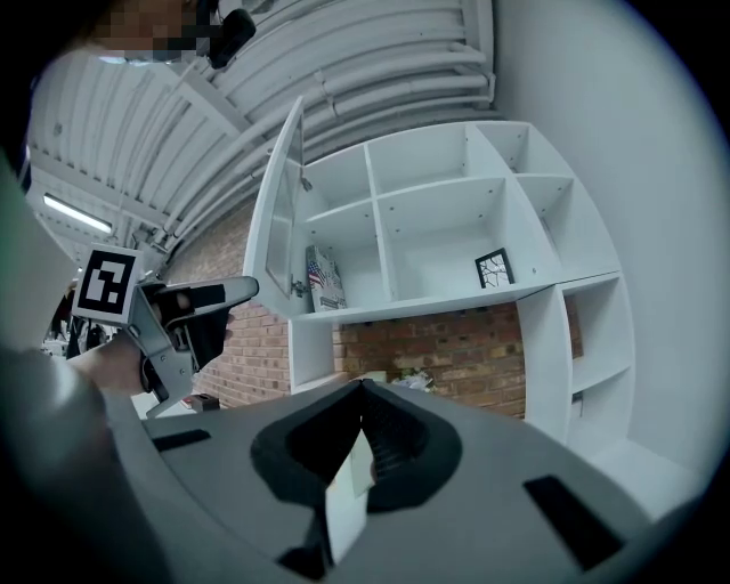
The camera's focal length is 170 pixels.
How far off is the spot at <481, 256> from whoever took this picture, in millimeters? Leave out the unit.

551

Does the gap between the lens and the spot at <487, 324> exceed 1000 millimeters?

No.

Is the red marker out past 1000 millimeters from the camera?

Not visible.

